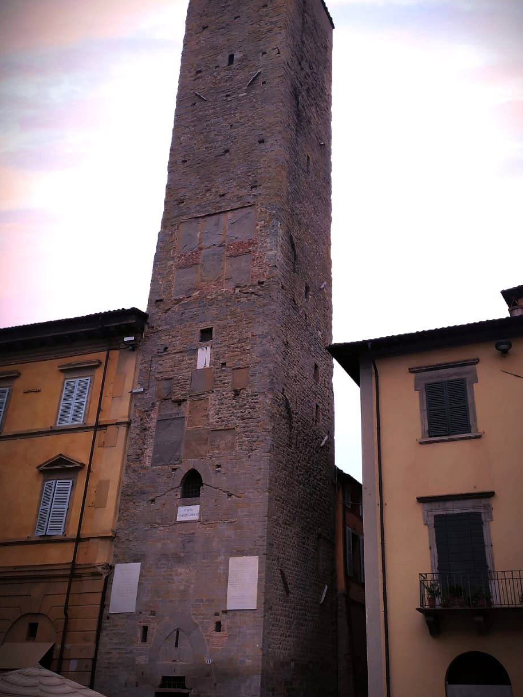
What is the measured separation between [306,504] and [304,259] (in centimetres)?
841

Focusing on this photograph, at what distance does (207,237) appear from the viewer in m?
23.5

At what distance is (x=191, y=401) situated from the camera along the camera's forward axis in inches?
820

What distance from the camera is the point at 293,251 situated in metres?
23.4

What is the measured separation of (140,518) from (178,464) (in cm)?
180

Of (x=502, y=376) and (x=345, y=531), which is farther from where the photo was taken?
(x=345, y=531)

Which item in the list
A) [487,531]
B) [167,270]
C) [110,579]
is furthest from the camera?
[167,270]

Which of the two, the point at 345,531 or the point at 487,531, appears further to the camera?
the point at 345,531

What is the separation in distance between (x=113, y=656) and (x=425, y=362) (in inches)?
437

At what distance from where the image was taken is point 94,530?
19919 millimetres

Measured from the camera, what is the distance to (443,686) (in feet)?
48.5

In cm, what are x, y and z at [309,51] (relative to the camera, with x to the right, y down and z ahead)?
(197, -1230, 2896)

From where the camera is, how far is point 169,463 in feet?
66.2

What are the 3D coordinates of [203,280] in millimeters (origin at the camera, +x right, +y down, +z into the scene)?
(-1890, -2212, 22825)

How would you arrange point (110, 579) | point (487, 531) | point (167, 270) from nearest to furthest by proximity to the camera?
point (487, 531), point (110, 579), point (167, 270)

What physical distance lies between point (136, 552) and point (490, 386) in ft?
34.1

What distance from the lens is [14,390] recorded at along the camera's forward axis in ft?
76.6

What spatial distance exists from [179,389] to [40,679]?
912cm

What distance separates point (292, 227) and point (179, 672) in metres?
14.0

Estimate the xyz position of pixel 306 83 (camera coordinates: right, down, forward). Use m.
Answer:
(1.79, -10.57, 27.90)

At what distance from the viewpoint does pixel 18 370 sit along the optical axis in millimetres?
23571

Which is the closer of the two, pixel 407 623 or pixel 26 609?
pixel 407 623

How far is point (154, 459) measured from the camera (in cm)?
2044
